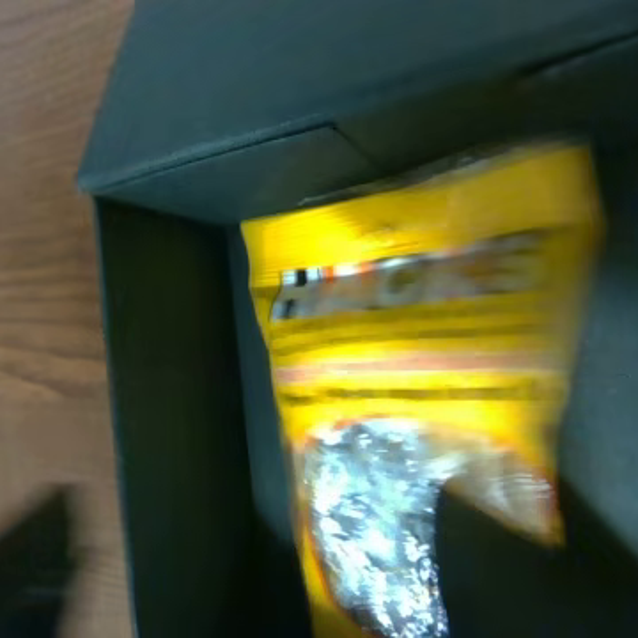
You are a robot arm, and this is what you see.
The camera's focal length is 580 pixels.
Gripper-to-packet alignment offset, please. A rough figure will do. 5 centimetres right, 1 centimetre up
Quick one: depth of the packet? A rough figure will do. 18 centimetres
